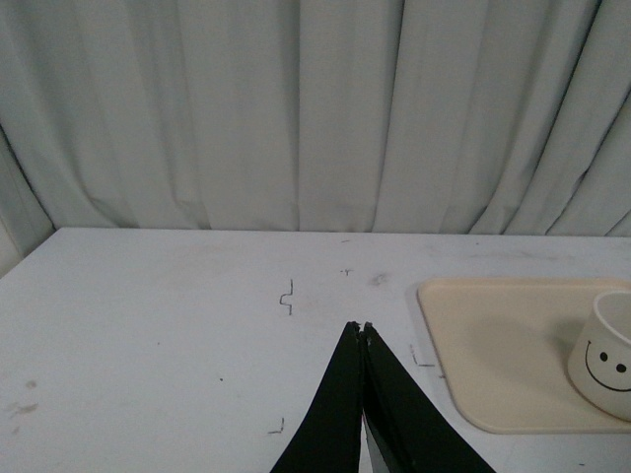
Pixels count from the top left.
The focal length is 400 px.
Input: How far into the scene is pixel (50,429), counting from the camera (centimeters)?
Output: 34.9 centimeters
Input: Given pixel (357,305) and pixel (595,304), return the one closer to the camera.
Output: pixel (595,304)
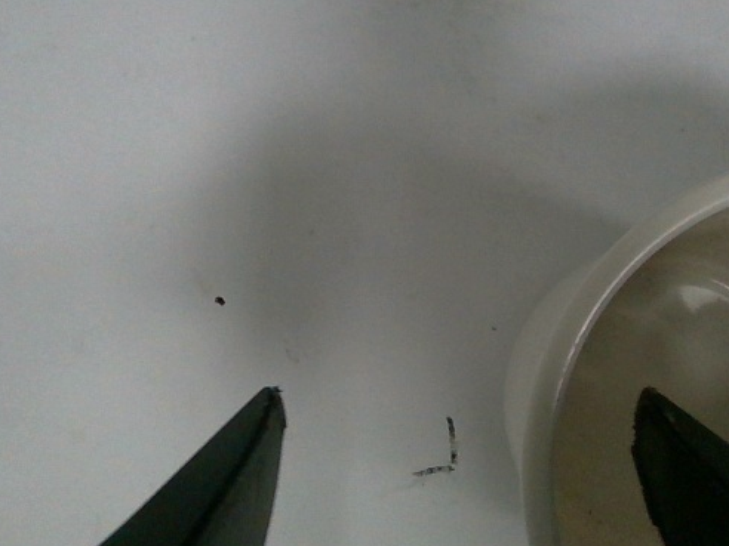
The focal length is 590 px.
Input: How far into the scene is pixel (15,153), counting from the camera (centimeters)?
Output: 17.9 centimeters
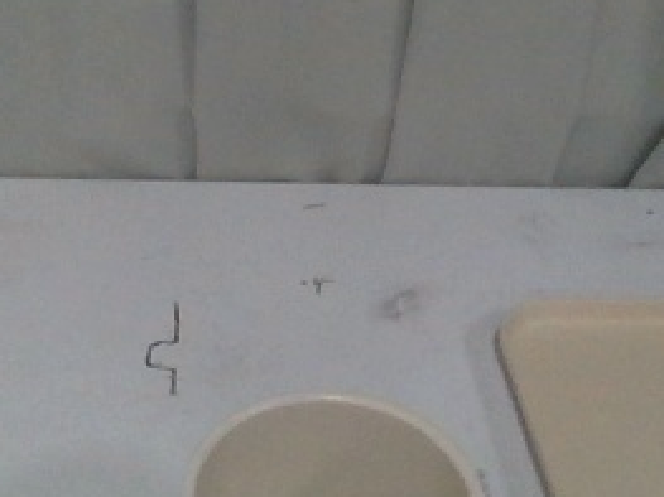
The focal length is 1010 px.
Input: How far into the scene is pixel (397,157), counting from the camera (centimeters)?
Output: 64.0 centimeters
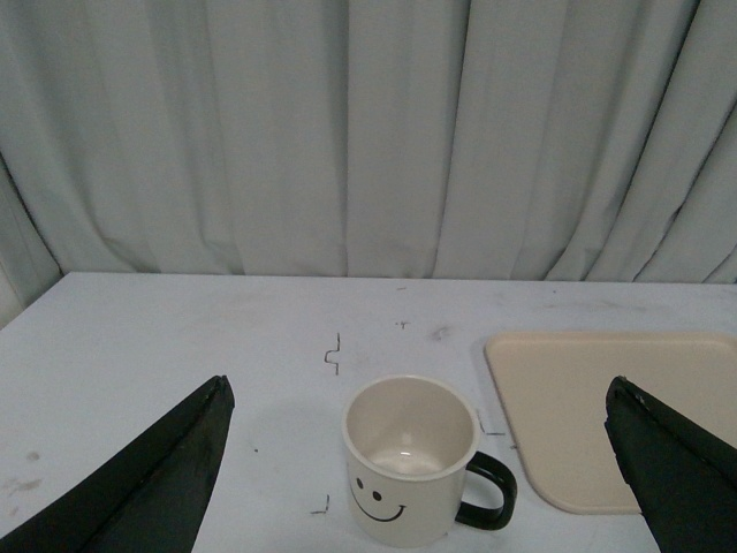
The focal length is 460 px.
Input: How far into the scene is pixel (359,366), counting from the camera (centimeters)?
Output: 49.7 centimeters
